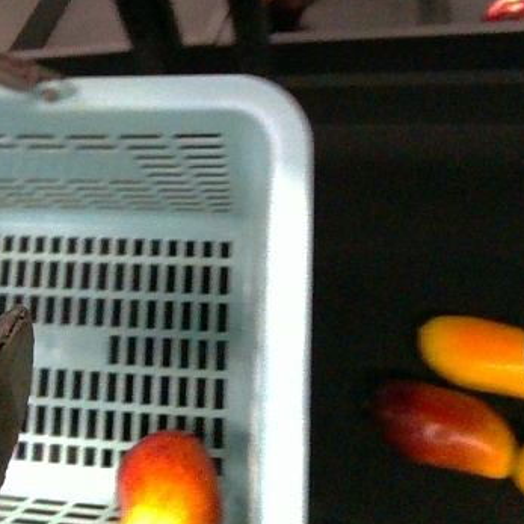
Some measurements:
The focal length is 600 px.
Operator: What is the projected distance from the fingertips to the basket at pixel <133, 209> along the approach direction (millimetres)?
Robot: 331 mm
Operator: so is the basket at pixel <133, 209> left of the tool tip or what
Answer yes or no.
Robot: Yes
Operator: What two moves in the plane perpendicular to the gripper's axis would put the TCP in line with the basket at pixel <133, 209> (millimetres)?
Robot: 85 mm to the left, then 176 mm down
